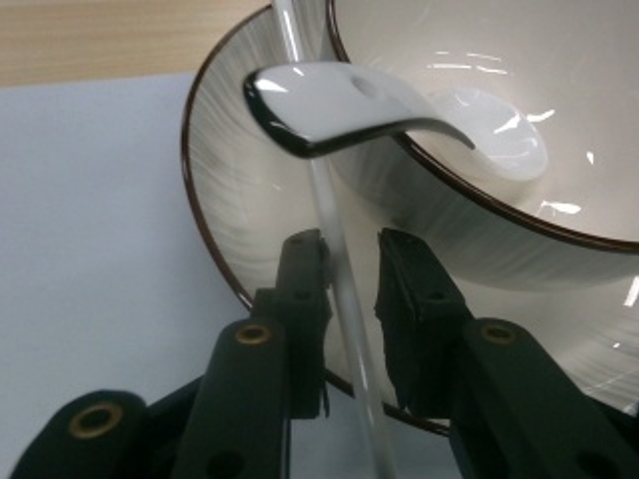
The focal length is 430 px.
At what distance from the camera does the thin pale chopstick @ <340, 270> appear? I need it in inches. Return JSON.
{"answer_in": 3.7}
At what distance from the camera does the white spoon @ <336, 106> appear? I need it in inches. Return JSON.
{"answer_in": 2.6}
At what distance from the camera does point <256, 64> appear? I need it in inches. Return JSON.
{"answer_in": 6.3}
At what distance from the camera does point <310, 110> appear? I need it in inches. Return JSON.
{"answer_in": 2.5}
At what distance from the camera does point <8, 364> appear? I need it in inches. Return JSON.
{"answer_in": 4.6}
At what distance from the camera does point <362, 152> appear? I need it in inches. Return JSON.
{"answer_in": 3.7}
